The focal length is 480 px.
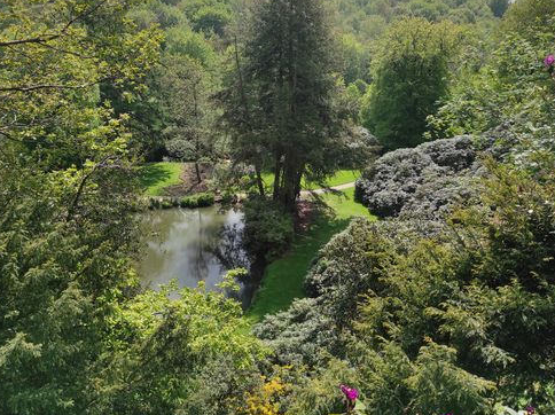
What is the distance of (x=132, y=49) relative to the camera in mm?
8538

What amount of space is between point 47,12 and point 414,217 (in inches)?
415

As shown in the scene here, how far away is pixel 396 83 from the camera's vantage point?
33.2 m

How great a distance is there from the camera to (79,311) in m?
4.69

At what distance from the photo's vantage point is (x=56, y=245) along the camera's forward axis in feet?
18.0

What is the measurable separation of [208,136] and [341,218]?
7767mm

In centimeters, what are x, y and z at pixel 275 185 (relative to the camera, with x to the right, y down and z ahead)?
(-9, -108, 2279)

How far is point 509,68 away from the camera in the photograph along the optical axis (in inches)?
333

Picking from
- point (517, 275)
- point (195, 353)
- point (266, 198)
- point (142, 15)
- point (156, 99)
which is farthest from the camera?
point (142, 15)

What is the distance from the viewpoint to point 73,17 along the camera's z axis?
8.05 metres

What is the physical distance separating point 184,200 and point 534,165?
2443 centimetres

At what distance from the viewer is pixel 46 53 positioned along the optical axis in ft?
27.0

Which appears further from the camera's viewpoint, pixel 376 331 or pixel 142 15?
pixel 142 15

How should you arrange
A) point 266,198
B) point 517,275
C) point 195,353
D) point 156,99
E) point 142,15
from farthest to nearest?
point 142,15
point 156,99
point 266,198
point 517,275
point 195,353

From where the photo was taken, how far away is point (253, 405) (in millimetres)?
8598

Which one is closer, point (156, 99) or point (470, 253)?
point (470, 253)

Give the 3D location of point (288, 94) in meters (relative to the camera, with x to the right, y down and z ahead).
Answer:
(0.46, -4.85, 20.36)

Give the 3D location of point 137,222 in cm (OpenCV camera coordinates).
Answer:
(-347, 38, 1168)

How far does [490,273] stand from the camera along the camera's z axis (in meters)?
7.39

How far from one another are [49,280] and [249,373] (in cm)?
511

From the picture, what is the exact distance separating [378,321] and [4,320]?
5.97m

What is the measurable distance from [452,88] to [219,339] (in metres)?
27.8

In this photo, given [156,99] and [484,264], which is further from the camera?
[156,99]
